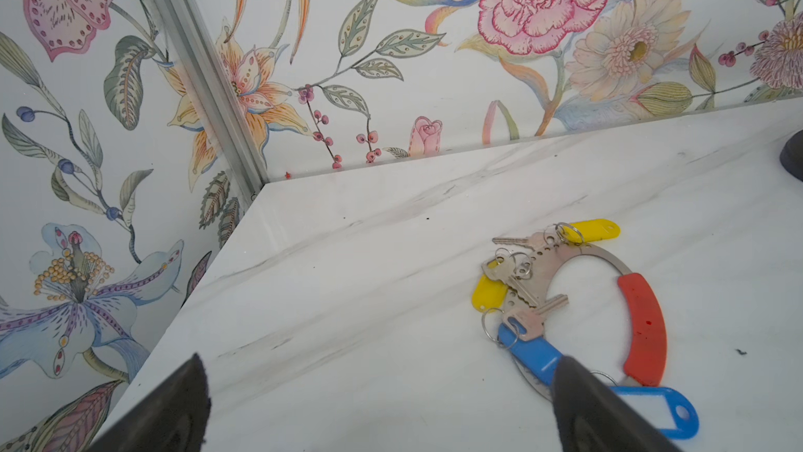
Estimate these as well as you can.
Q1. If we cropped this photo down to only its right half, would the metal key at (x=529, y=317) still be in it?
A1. Yes

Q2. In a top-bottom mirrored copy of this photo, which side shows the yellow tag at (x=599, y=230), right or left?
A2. Right

